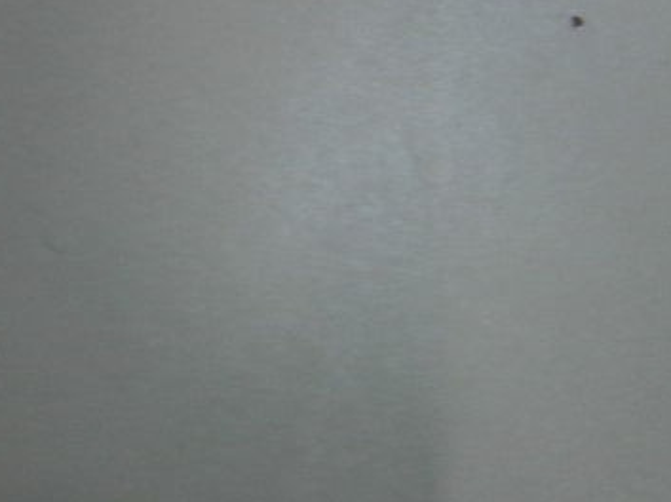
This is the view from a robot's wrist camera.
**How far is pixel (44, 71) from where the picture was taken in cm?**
19.0 centimetres

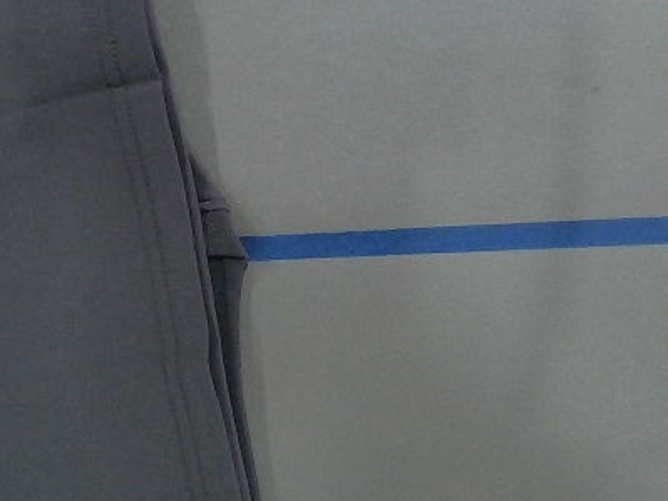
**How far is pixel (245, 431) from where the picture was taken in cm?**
30.8 centimetres

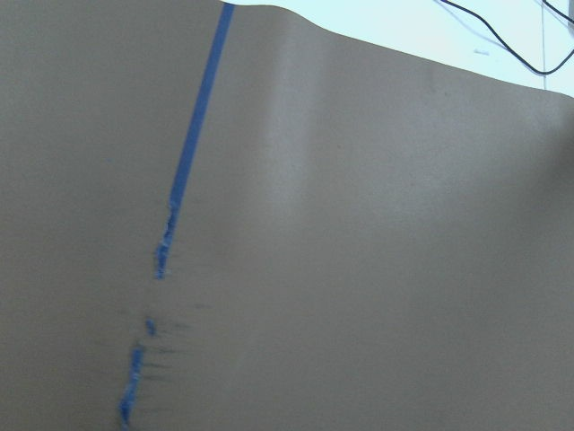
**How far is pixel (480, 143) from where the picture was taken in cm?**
39.7 centimetres

